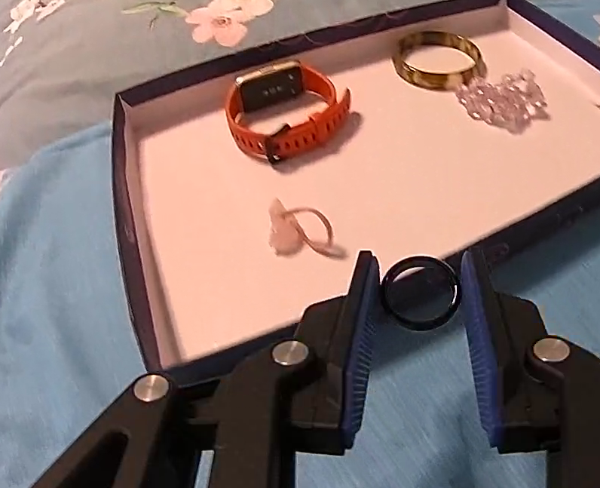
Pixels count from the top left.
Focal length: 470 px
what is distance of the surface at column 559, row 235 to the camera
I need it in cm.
19.6 cm
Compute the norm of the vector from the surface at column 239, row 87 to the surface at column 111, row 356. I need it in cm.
16.6 cm
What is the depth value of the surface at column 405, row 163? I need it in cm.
23.9 cm
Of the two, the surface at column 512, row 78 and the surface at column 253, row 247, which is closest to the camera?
the surface at column 253, row 247
